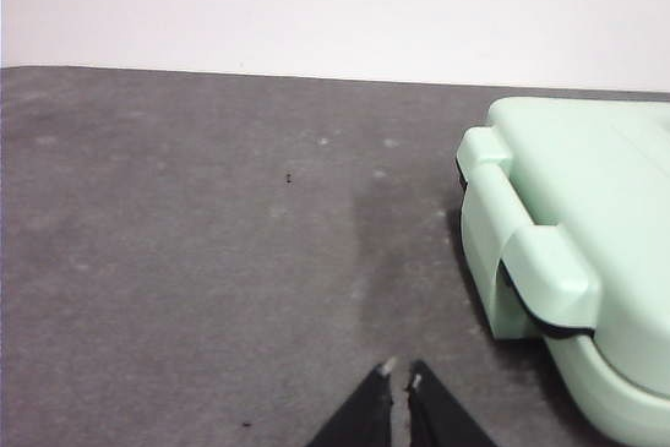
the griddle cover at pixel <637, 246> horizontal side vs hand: Right
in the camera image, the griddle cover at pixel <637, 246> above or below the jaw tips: Above
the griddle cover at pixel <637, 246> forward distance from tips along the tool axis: 115mm
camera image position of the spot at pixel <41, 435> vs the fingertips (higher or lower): Lower
